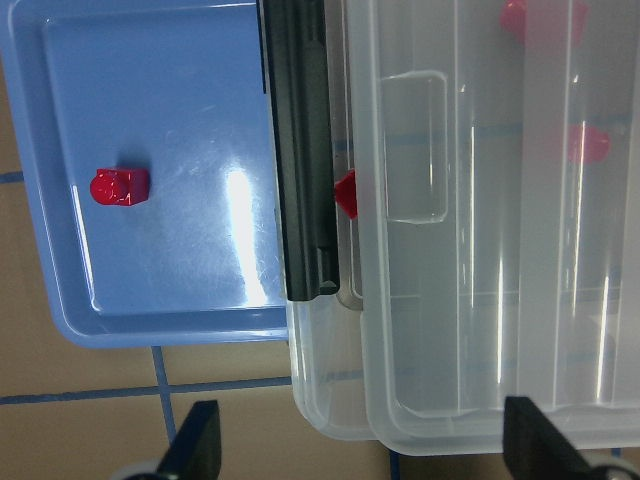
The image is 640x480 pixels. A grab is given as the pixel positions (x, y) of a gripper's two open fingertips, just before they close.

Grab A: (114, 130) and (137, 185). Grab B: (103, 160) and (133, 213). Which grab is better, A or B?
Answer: B

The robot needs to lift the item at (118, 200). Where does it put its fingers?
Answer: [[108, 158], [133, 211]]

